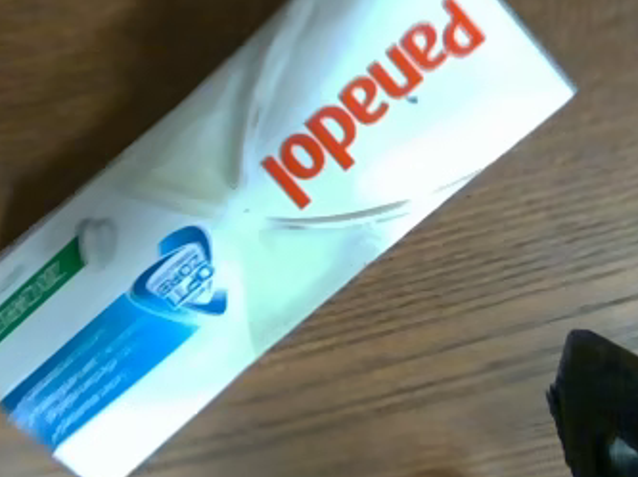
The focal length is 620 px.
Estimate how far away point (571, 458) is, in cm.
9.2
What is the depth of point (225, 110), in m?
0.117
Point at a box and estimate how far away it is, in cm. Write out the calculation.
Location: (393, 81)
Opposite edges: (174, 112), (330, 296)
Size in the image = sqrt((330 - 174)^2 + (296 - 112)^2) = 241 px
Physical size: about 4.6 cm
Depth = focal length * physical size / size in the image = 620 * 4.6 / 241 = 11.8 cm
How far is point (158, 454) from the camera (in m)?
0.155
